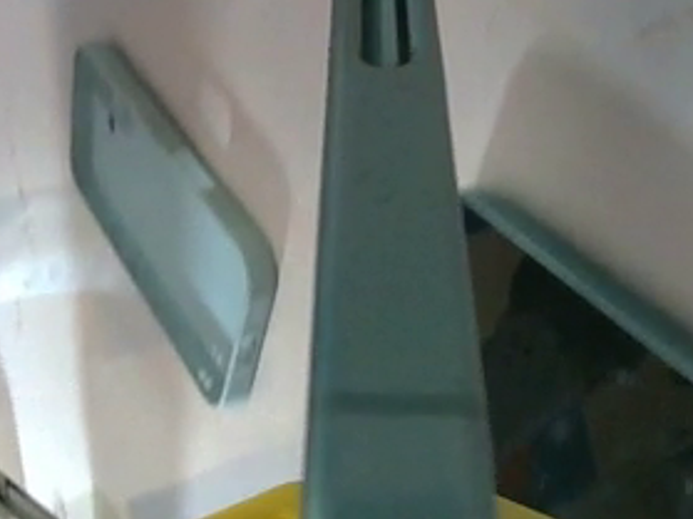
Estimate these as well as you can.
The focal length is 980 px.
distance camera to the spot at x=455, y=43	9 inches
estimated depth of the spot at x=614, y=487	8 inches
deeper object, the spot at x=103, y=6 vs the spot at x=627, y=105	the spot at x=103, y=6
measured depth of the spot at x=495, y=28	8 inches
the spot at x=686, y=212 observed depth	7 inches
depth to the spot at x=550, y=115	8 inches
point-to-point distance the spot at x=495, y=28–the spot at x=550, y=115	1 inch
